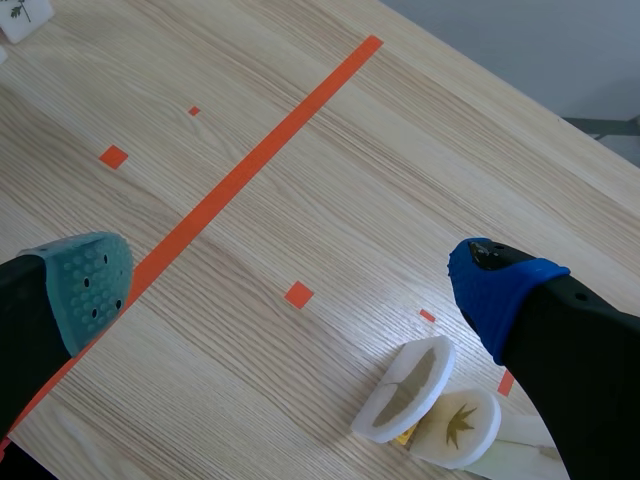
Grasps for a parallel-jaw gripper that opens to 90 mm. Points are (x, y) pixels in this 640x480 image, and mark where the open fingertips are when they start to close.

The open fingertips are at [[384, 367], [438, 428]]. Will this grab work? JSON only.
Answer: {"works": true}

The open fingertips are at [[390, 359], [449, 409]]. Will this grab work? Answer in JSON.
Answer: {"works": true}

